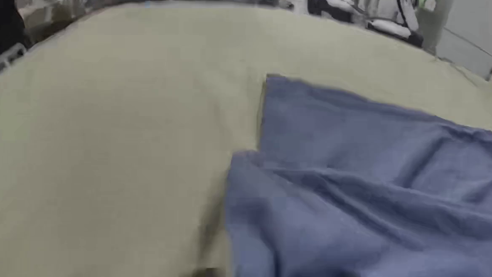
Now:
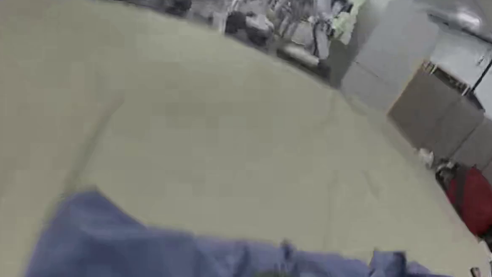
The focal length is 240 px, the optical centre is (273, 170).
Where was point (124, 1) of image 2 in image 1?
[219, 0]
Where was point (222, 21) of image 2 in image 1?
[302, 6]
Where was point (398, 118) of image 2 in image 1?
out of view
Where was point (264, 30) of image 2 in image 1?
[346, 8]
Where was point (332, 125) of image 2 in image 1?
[461, 98]
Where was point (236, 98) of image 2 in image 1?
[384, 78]
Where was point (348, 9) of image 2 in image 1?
out of view
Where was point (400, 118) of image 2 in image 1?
out of view
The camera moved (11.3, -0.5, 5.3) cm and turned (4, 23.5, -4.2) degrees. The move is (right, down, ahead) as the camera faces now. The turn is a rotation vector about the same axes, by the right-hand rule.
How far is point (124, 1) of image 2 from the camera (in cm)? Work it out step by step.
In image 1: (219, 0)
Lens distortion: too large to triangulate
Estimated depth ≈ 82.7 cm
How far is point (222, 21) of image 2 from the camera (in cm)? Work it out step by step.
In image 1: (302, 6)
Lens distortion: too large to triangulate
Estimated depth ≈ 359.5 cm
